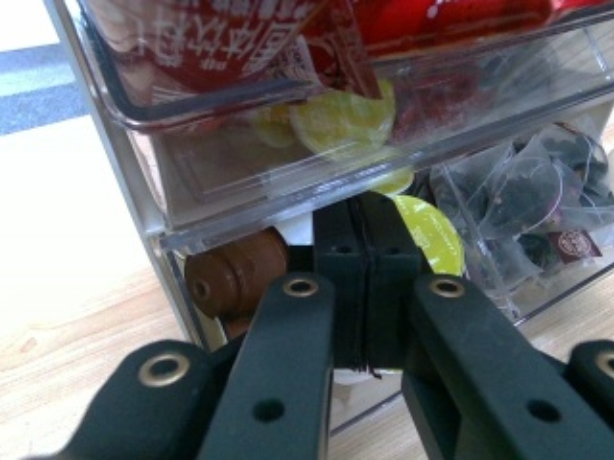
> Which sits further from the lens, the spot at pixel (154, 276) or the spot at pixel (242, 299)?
The spot at pixel (154, 276)
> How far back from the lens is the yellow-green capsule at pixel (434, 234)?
185 mm
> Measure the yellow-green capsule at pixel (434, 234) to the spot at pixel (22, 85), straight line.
1642 mm
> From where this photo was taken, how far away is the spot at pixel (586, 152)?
226 mm
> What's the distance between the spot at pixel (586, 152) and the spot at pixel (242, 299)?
203 mm
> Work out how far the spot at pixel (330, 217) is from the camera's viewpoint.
112 mm
